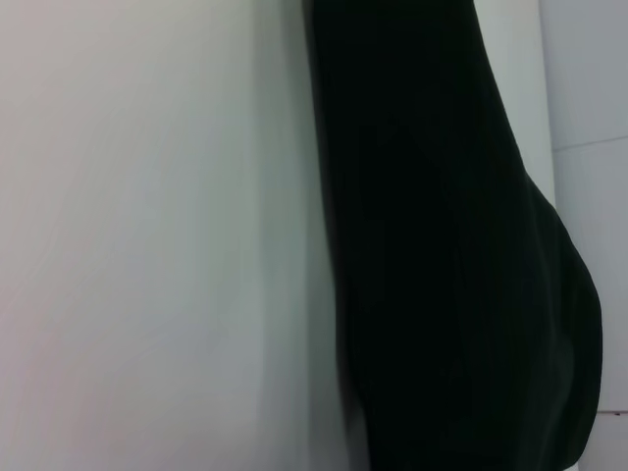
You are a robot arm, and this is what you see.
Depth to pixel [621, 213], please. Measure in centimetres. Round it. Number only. 78
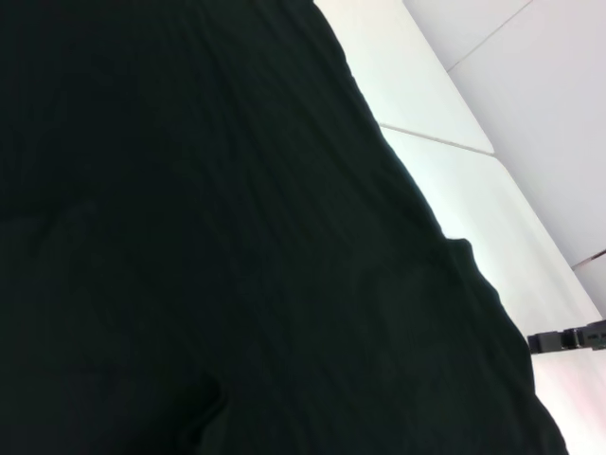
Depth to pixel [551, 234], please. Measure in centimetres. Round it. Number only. 85
